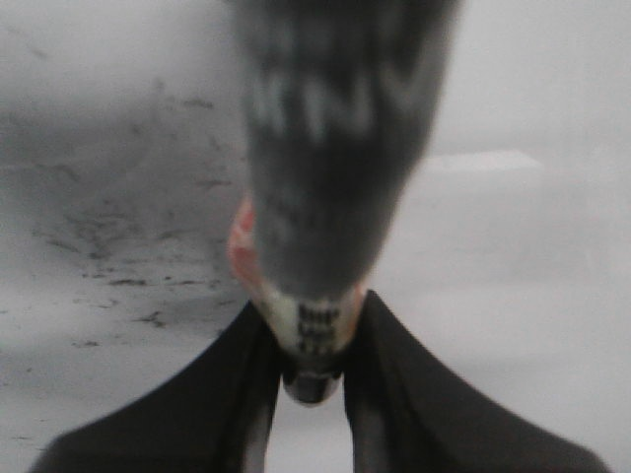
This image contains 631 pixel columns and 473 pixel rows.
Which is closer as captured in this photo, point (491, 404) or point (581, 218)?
point (491, 404)

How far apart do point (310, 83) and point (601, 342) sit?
4.76 inches

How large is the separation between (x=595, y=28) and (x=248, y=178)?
0.067m

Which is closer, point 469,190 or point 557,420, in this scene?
point 469,190

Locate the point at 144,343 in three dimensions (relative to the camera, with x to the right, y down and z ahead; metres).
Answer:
(-0.049, 0.036, 0.137)

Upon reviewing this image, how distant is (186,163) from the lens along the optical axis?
0.093 metres

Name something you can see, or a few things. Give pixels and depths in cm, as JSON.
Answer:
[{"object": "marker", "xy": [331, 149], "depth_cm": 8.8}]

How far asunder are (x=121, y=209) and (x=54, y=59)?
0.109 feet

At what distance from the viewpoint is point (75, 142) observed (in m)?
0.089

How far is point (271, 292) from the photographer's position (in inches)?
4.13

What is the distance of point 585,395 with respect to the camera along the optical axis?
165mm

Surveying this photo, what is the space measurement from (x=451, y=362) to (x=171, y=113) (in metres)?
0.110

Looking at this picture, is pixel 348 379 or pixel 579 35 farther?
pixel 348 379

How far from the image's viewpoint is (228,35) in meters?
0.076

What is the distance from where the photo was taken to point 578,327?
138 mm

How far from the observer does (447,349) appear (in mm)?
143

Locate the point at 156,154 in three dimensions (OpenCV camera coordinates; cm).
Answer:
(-3.0, -1.1, 9.1)

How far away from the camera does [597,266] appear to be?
0.120m
